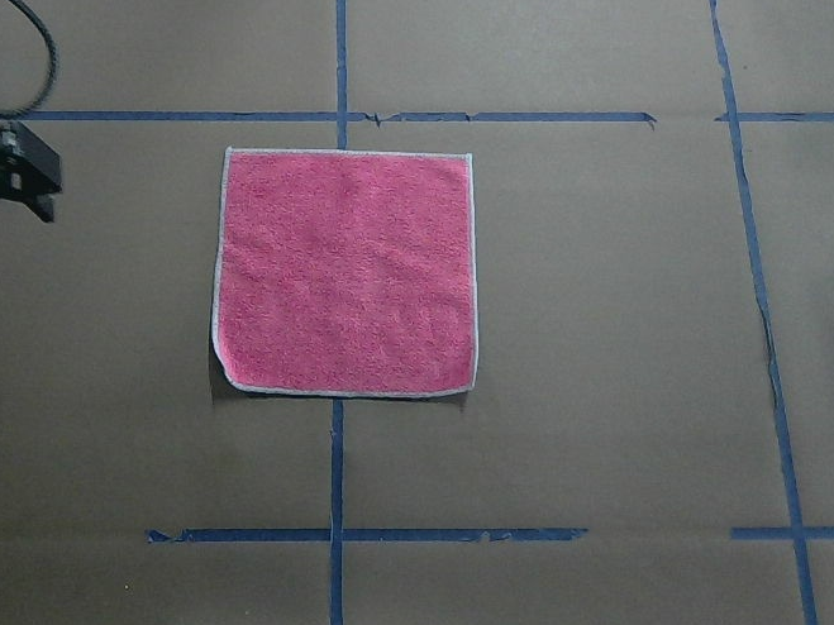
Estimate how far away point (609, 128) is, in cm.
89.8
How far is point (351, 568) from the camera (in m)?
0.75
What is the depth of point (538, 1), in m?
0.95
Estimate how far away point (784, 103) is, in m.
0.91
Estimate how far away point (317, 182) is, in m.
0.87
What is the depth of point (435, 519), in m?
0.76
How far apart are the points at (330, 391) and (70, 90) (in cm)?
40.7
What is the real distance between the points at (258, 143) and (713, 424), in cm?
50.0
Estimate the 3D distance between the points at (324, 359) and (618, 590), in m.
0.32
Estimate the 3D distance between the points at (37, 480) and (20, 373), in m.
0.10
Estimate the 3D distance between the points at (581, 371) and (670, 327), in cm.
9.4
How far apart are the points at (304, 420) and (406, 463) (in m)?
0.10
